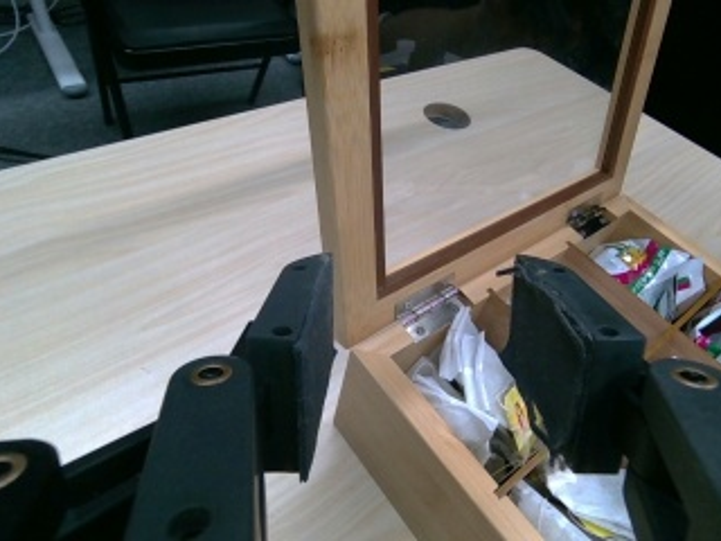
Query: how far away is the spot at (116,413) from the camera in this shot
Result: 25cm.
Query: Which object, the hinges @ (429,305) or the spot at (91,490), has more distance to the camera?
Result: The hinges @ (429,305).
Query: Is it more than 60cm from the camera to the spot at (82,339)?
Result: No.
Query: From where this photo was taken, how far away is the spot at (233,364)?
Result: 7cm.
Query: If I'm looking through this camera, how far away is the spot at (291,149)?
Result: 42cm.
